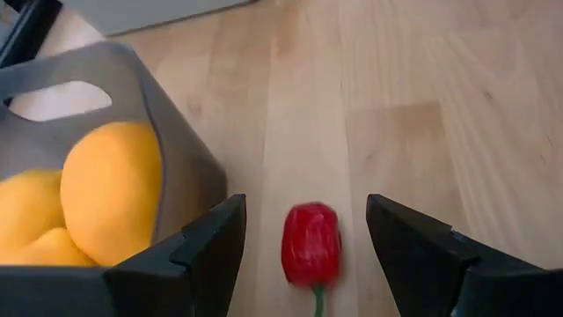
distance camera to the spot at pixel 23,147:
155mm.
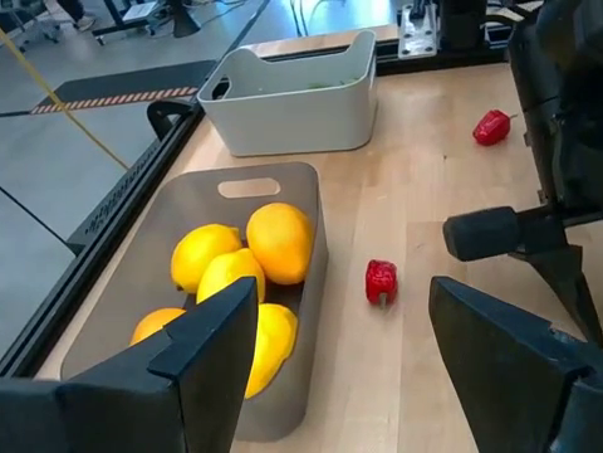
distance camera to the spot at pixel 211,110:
454mm.
